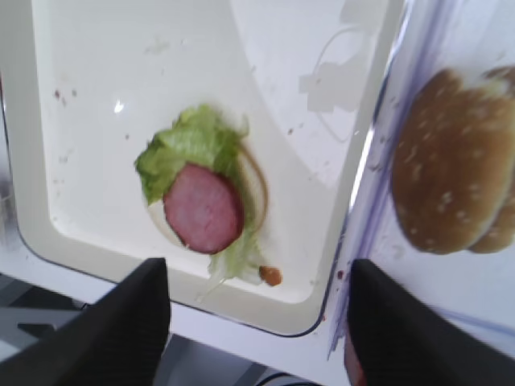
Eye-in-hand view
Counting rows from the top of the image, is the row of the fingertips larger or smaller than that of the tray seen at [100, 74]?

larger

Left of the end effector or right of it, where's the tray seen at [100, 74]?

left

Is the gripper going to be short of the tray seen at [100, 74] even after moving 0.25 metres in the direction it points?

no

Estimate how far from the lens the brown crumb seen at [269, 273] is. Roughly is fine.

0.30 metres

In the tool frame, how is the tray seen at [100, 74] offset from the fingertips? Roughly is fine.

0.11 metres left; 0.04 metres up; 0.18 metres forward

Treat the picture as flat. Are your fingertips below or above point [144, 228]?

below

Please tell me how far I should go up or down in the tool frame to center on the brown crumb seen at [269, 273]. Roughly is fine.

0.10 metres down

